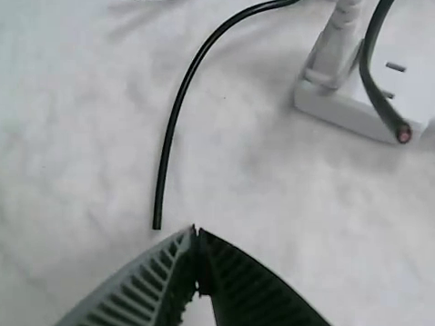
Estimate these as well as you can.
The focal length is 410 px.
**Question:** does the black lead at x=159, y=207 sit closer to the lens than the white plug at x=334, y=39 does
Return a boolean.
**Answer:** false

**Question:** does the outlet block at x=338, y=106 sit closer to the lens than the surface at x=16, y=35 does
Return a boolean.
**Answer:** true

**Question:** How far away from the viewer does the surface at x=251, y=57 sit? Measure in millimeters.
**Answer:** 158 mm

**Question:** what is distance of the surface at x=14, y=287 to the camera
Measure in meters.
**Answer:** 0.145 m

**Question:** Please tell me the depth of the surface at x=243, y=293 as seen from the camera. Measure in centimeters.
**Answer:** 10.0 cm

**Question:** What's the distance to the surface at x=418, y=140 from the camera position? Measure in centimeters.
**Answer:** 14.3 cm

